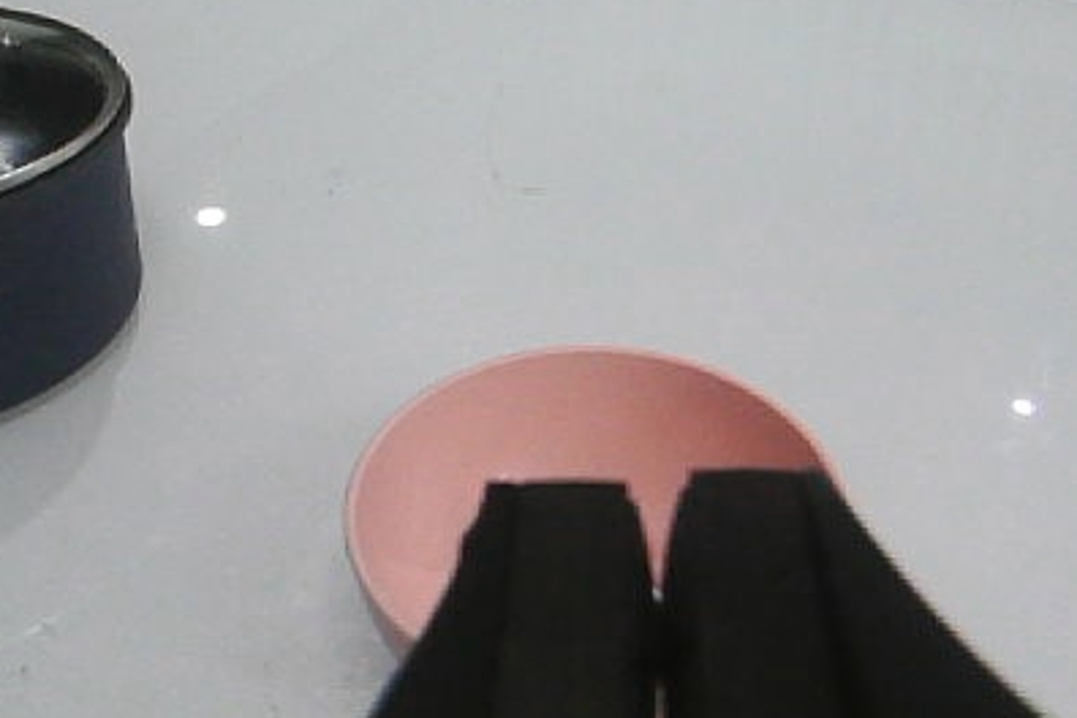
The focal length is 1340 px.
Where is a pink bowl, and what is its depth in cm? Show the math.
Position in the image: (545, 414)
Edge pixels: (347, 535), (780, 408)
Apparent span = sqrt((780 - 347)^2 + (535 - 408)^2) = 451 px
Physical span: about 13.8 cm
Distance = focal length * physical span / apparent span = 1340 * 13.8 / 451 = 41.0 cm
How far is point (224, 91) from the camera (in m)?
0.694
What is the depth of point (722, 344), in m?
0.527
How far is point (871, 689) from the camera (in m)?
0.083
